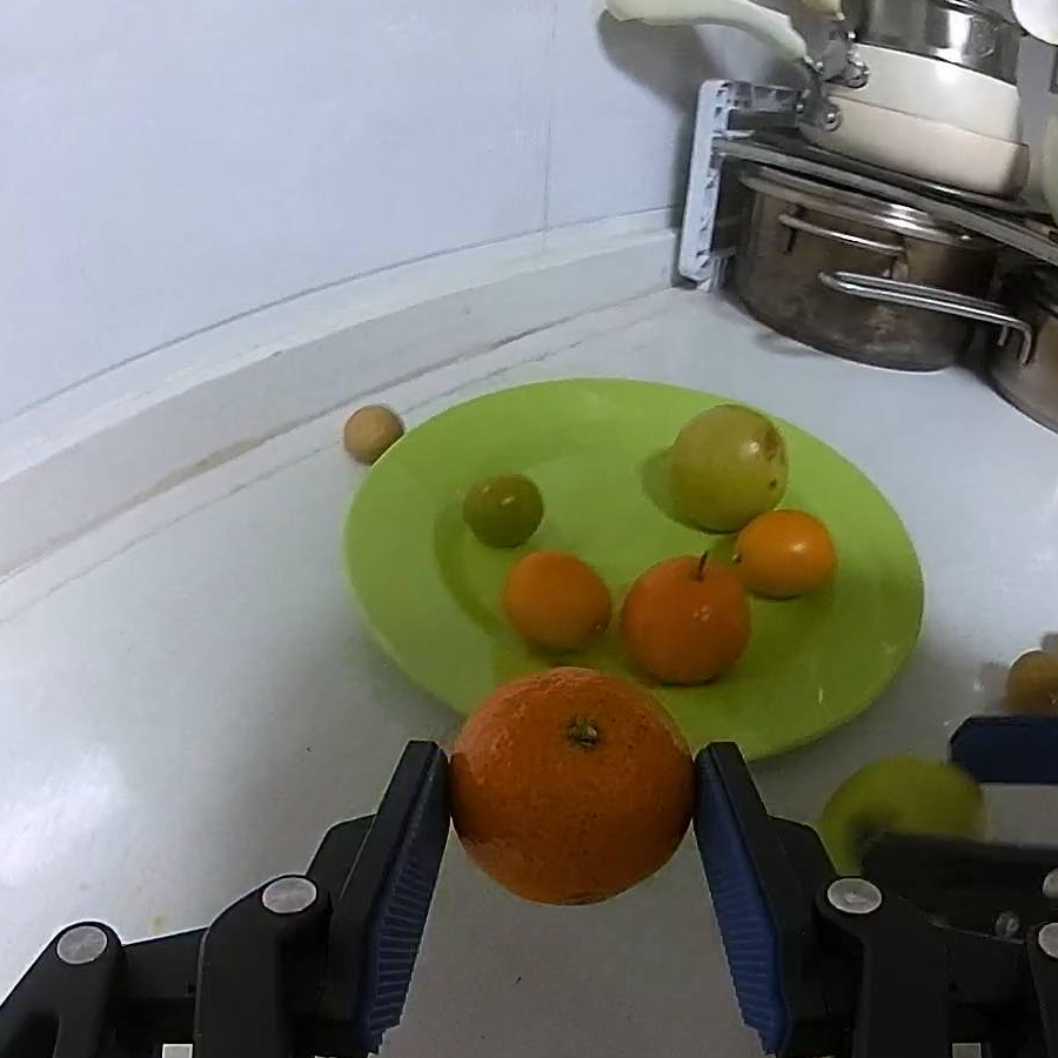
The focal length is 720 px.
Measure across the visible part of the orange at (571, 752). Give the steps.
Actual span ≈ 3.8 cm
Endpoints: (571, 668), (571, 903)
Span in the image = 903 - 668 = 235 px
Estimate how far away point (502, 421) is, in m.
0.323
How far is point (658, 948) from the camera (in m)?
0.168
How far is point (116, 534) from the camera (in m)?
0.276
